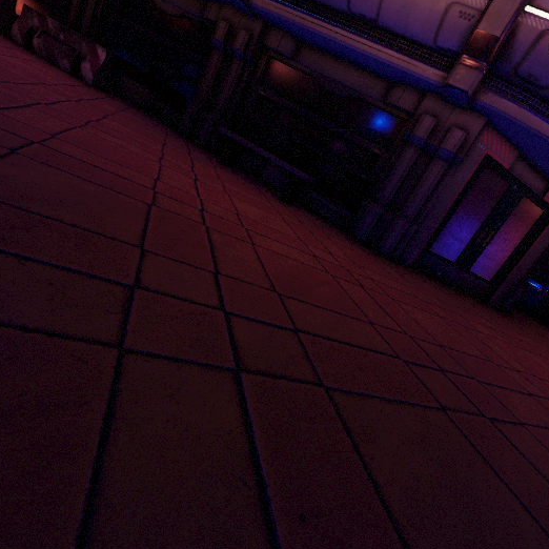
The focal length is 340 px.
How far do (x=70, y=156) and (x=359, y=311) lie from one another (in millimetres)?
2668

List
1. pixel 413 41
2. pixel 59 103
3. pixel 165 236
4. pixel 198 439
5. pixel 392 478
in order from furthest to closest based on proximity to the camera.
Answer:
pixel 413 41 → pixel 59 103 → pixel 165 236 → pixel 392 478 → pixel 198 439

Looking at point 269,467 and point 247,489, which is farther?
point 269,467

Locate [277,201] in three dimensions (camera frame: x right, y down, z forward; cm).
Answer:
(6, -134, 625)

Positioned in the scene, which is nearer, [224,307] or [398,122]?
[224,307]

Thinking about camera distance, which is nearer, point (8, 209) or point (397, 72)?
point (8, 209)

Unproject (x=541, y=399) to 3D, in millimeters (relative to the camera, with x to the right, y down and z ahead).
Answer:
(2547, 1191, 3024)

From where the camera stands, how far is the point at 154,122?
7.93m

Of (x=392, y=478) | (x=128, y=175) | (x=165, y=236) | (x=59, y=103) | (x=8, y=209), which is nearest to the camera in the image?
(x=392, y=478)

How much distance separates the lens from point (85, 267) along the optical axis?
1539 mm

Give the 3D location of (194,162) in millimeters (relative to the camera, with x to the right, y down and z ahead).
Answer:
(-1286, -1806, 5598)

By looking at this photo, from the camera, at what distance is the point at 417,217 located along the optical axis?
6491mm

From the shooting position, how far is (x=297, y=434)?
120 cm

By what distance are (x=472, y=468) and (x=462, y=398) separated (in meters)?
0.76

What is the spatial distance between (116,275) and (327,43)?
694cm

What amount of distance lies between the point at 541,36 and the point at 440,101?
5.15 feet

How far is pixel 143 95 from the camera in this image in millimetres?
9088

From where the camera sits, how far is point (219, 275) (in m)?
2.13

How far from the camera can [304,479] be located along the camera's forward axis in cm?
104

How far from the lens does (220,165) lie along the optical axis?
269 inches

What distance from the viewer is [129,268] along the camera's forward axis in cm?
170

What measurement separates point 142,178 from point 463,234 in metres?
6.56

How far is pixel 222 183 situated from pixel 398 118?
410cm
